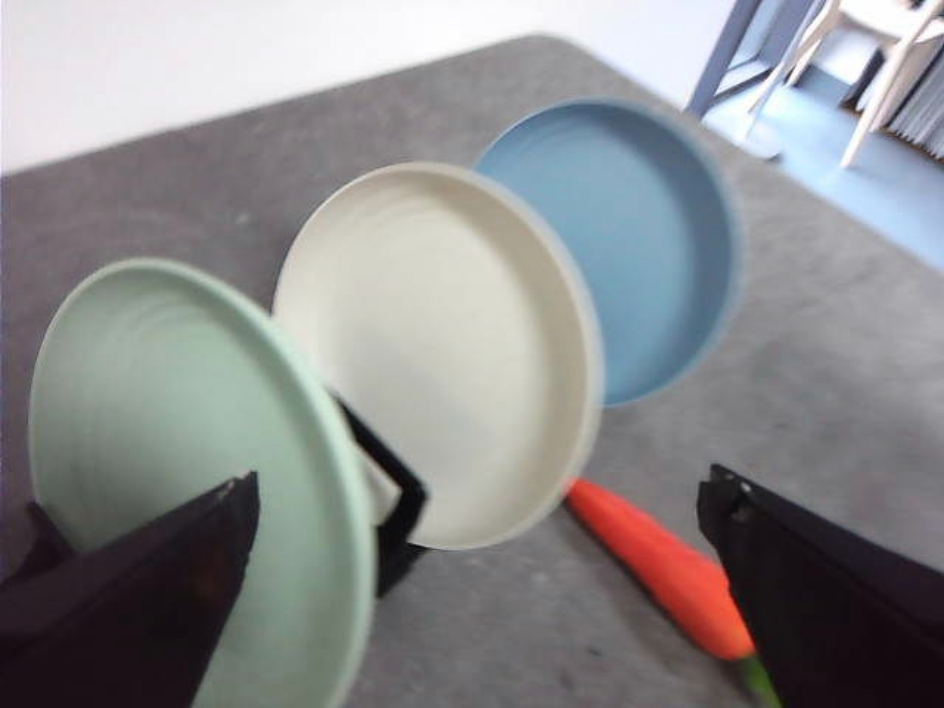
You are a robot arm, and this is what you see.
Ignore everything else; how wide is the carrot?
Options: 3 cm | 7 cm
Answer:
3 cm
i need the depth for the green plate
Options: 28 cm | 118 cm | 57 cm | 13 cm
Answer:
28 cm
